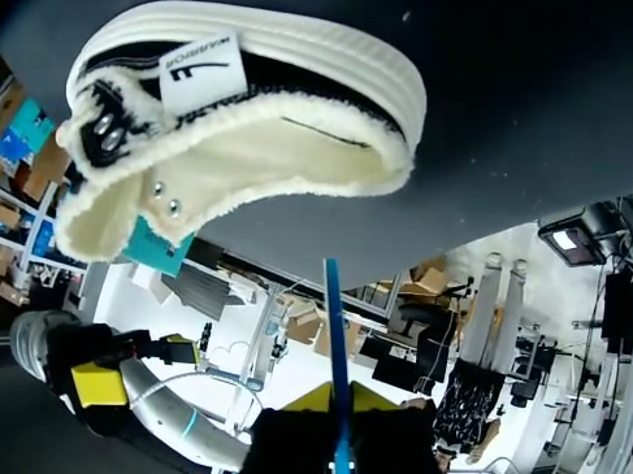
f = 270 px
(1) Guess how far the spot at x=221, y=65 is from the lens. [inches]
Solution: It's about 3.4 inches away.
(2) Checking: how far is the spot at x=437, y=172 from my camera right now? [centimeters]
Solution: About 16.5 centimeters.
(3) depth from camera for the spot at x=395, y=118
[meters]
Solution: Estimated at 0.099 meters.
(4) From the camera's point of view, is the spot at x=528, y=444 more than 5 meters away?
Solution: no
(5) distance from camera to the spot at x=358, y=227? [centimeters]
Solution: It's 30.4 centimeters away.
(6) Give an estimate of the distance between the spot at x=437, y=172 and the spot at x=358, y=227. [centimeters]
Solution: Best guess: 14.7 centimeters.
